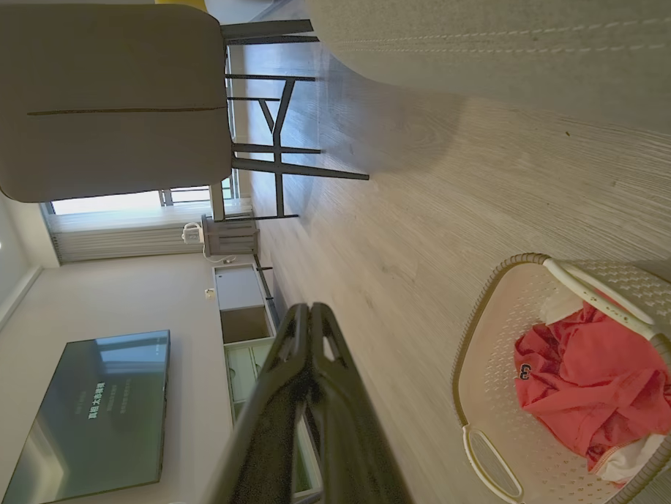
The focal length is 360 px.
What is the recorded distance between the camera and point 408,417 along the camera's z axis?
1024 millimetres

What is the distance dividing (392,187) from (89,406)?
2.09m

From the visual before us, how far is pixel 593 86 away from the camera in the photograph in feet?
0.58

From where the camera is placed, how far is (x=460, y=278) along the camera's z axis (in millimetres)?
760

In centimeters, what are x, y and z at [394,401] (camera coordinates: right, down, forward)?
(17.5, 44.9, 110.7)

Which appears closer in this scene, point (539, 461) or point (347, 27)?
point (347, 27)

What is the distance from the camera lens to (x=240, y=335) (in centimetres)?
249.6

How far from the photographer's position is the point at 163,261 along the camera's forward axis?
3313mm

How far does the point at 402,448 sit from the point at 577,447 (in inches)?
27.85

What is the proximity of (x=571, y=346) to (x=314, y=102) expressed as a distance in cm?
140.4

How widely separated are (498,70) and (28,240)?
404.0 cm

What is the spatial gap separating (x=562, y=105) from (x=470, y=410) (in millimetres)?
452

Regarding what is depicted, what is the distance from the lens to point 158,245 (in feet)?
10.82

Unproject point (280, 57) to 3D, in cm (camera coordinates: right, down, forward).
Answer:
(-31.1, -109.9, 202.4)

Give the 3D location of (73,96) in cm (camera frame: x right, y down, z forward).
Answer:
(-55.0, -32.8, 71.3)

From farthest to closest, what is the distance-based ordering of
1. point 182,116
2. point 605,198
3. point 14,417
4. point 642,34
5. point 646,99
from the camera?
point 14,417, point 182,116, point 605,198, point 646,99, point 642,34

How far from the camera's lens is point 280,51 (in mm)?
2045

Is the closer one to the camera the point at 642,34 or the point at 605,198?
the point at 642,34

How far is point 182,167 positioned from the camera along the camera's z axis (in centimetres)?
90.5

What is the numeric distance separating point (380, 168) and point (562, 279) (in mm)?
750

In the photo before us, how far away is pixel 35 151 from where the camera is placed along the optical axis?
2.356 ft

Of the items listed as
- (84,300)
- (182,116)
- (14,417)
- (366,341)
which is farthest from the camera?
(84,300)
